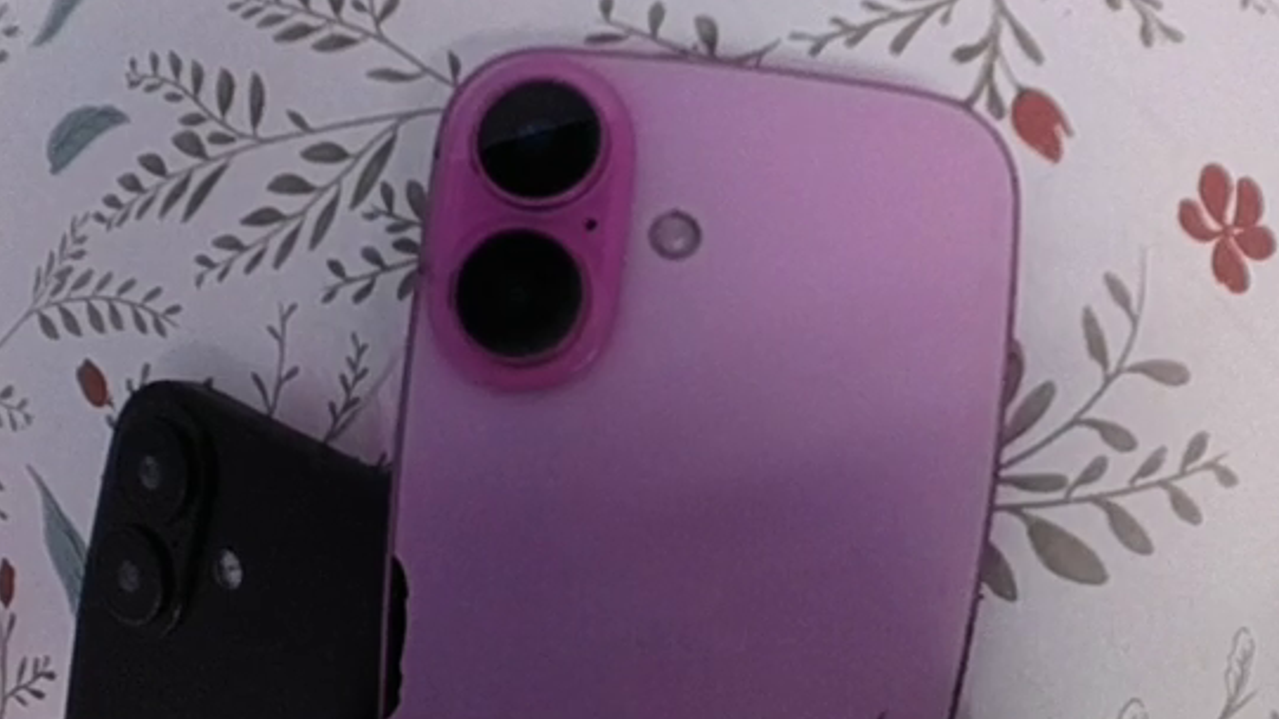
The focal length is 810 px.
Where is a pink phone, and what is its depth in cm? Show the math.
Pixel: (715, 313)
Edge pixels: (394, 503), (978, 563)
Size in the image = sqrt((978 - 394)**2 + (563 - 503)**2) = 587 px
Physical size ~ 6.9 cm
Distance = focal length * physical size / size in the image = 810 * 6.9 / 587 = 9.5 cm
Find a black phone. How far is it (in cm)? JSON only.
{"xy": [225, 651], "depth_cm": 10.8}
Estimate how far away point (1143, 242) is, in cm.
9.1
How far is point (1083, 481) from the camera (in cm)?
9.2
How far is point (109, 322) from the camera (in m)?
0.120
